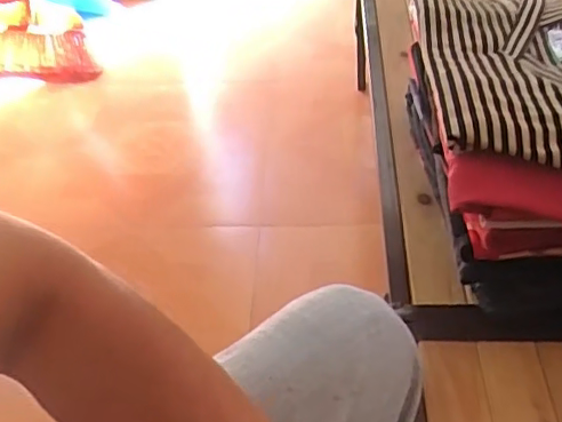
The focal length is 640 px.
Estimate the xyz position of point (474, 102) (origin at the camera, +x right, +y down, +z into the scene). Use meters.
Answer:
(0.152, -0.085, 0.494)

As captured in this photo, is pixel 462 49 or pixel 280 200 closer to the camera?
pixel 462 49

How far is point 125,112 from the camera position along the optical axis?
5.167 ft

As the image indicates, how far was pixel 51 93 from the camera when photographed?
1.61 meters

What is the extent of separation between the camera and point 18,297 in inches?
13.96

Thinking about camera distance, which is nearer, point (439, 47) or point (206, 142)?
point (439, 47)

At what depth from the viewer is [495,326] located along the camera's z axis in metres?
0.55

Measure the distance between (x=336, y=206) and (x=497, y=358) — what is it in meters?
0.76

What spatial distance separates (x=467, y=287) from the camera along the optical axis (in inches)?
22.40

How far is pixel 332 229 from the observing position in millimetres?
1204

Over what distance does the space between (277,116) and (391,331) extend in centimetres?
113.3

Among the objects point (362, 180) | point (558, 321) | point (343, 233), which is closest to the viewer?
point (558, 321)

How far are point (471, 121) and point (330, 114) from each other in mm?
1045

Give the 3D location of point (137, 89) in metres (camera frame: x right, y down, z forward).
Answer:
(-0.347, -0.294, 1.556)

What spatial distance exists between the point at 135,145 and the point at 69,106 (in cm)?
23.6

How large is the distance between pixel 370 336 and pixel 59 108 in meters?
1.35

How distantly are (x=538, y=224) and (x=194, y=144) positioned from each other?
104.3 cm

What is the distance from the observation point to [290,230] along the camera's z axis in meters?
1.21

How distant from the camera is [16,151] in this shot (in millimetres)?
1446

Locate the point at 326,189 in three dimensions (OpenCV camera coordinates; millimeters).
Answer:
(95, -46, 1335)

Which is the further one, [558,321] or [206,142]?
[206,142]

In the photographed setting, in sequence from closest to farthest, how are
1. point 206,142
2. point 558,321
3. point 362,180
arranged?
point 558,321
point 362,180
point 206,142

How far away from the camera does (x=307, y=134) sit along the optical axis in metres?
1.48
